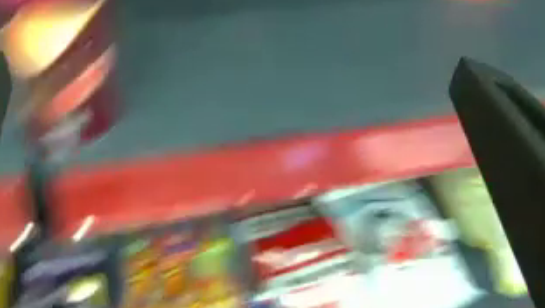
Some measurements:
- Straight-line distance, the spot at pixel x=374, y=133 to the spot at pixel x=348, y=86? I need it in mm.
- 46 millimetres
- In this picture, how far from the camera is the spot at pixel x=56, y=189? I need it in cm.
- 33.4 centimetres
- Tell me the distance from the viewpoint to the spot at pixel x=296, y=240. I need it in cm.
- 77.5 centimetres
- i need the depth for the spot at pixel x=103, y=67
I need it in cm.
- 31.8 centimetres
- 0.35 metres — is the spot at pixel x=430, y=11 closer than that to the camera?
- no
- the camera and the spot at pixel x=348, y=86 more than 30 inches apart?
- no
